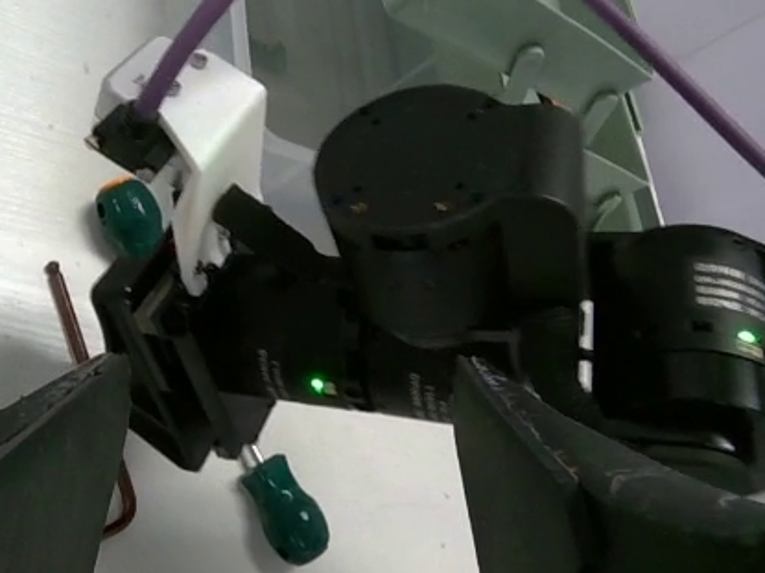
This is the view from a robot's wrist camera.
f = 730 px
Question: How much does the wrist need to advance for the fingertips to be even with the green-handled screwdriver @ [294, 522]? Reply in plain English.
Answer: Something like 71mm.

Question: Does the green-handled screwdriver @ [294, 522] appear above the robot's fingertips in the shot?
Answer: No.

